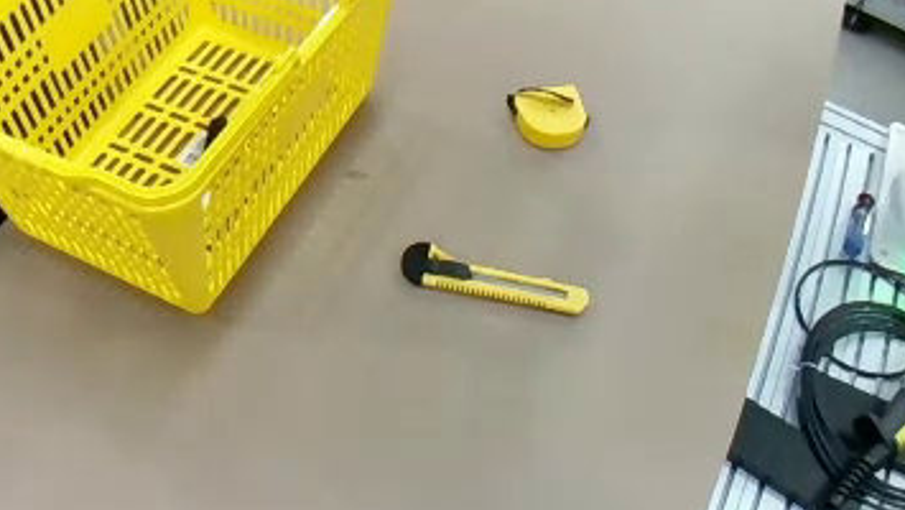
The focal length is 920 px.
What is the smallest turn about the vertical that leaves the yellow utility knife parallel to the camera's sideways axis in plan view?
16°
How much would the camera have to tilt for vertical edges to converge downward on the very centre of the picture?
36°
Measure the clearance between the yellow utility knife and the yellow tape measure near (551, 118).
0.135 m
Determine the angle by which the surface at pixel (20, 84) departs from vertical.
8°
